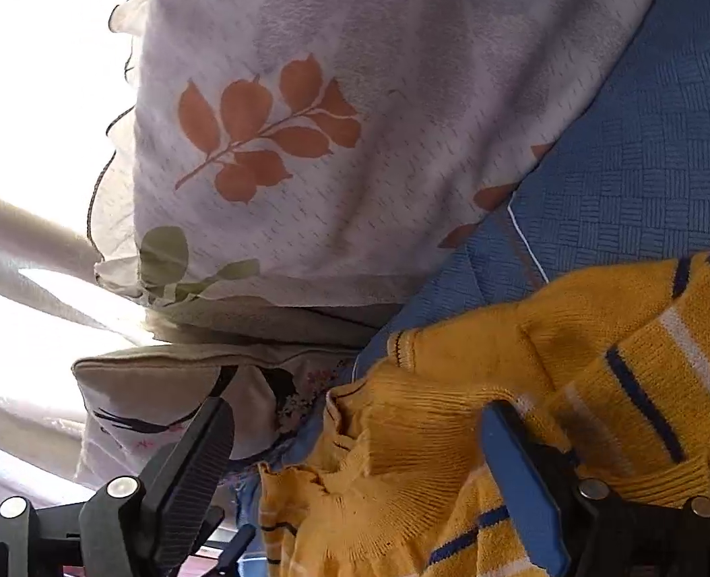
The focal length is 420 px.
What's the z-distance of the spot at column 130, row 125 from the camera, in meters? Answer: Approximately 0.204m
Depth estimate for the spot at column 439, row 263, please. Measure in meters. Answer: Approximately 0.274m
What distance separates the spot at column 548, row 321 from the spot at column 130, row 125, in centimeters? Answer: Approximately 23.7cm
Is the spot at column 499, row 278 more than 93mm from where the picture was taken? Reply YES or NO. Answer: YES
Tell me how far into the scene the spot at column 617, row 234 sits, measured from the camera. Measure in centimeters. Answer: Approximately 13.6cm
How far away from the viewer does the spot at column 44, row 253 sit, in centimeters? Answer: Approximately 28.0cm
